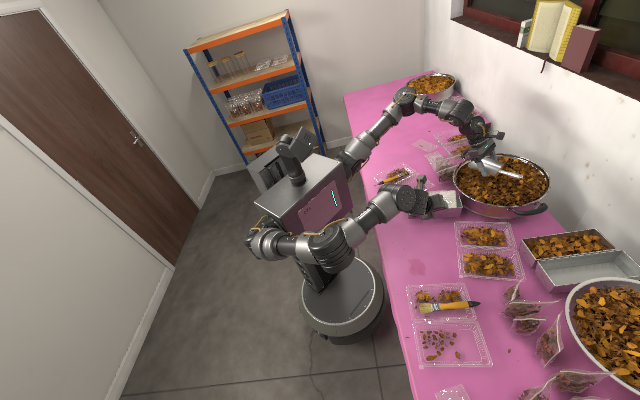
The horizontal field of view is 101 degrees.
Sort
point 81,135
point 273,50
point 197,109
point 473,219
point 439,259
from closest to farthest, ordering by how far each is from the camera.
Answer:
1. point 439,259
2. point 473,219
3. point 81,135
4. point 273,50
5. point 197,109

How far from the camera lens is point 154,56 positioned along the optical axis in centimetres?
259.3

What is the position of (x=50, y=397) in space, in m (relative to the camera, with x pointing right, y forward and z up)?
(-1.469, 1.438, -1.076)

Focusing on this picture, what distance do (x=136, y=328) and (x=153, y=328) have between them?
0.122 m

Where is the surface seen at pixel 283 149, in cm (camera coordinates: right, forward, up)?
(-12.5, 90.7, 17.4)

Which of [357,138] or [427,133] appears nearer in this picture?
[357,138]

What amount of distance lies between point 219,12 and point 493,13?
2.174 m

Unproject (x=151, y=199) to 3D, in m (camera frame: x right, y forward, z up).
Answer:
(-1.547, 2.422, 0.005)

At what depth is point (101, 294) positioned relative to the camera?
181.2 centimetres

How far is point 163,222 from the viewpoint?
2507mm

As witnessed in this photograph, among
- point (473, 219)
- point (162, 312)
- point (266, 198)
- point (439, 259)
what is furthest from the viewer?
point (162, 312)

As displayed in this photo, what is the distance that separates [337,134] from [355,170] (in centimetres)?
216.4

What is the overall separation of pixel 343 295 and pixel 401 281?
62.4cm

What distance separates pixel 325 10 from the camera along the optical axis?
238.3 cm

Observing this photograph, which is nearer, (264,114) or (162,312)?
(162,312)

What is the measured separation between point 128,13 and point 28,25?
851 mm

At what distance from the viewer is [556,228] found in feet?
3.507

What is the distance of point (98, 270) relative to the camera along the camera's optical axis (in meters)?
1.826

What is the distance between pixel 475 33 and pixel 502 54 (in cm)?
33.3

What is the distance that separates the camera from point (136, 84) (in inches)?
99.78

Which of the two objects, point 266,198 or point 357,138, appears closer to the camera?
point 266,198

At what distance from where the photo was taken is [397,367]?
1495mm

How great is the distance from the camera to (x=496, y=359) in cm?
81.9
